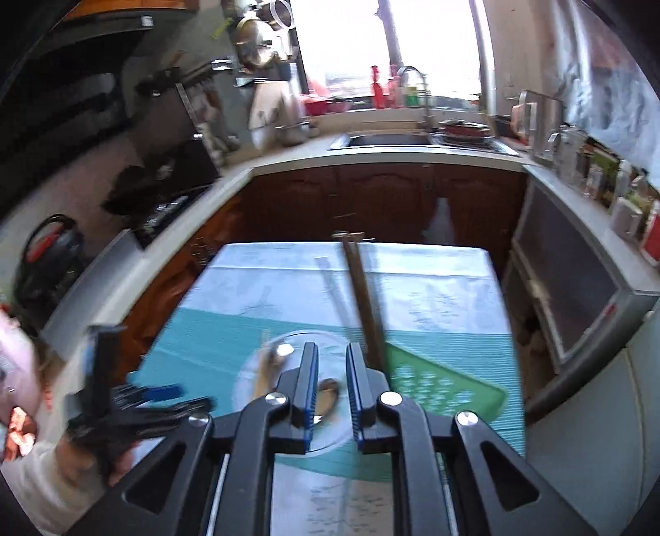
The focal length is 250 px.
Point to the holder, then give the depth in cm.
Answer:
(437, 388), 19.7 cm

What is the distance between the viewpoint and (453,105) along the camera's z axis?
102.8cm

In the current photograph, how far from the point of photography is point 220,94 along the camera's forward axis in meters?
0.833

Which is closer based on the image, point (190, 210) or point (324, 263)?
point (324, 263)

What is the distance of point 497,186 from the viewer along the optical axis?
0.751 m

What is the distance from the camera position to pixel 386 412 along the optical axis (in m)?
0.074

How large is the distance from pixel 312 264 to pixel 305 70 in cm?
134.8

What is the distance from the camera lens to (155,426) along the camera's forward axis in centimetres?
15.8

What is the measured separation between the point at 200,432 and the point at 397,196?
37.92 inches

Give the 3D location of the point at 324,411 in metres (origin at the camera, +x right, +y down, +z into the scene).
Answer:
(-0.008, 0.171, 0.312)

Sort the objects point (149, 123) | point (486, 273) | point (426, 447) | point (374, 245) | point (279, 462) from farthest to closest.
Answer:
point (149, 123)
point (374, 245)
point (486, 273)
point (279, 462)
point (426, 447)

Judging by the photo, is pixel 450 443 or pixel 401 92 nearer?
pixel 450 443

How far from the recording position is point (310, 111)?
120.3cm

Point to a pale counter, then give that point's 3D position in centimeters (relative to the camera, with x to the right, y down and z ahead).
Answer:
(413, 157), at (29.1, -45.0, 77.8)

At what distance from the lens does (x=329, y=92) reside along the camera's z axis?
120.5 cm

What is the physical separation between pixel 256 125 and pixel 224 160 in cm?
24.0

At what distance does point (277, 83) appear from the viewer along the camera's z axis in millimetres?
913

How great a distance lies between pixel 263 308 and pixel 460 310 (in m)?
0.363

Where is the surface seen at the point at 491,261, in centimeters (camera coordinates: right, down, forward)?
(72.3, -10.7, 97.2)
